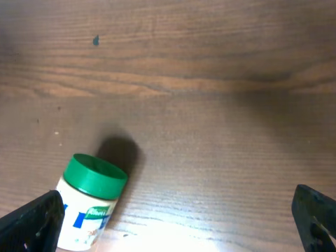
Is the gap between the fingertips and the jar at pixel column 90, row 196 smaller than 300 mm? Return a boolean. True
